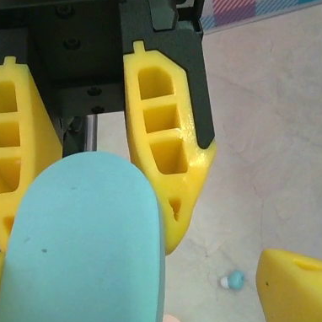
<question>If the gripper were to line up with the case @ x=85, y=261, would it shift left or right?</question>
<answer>Left.</answer>
